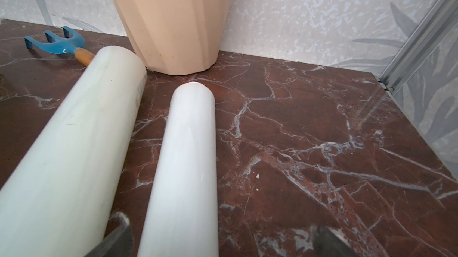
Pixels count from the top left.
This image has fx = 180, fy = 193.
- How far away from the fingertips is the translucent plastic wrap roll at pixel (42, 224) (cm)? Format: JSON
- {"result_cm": 11.4}
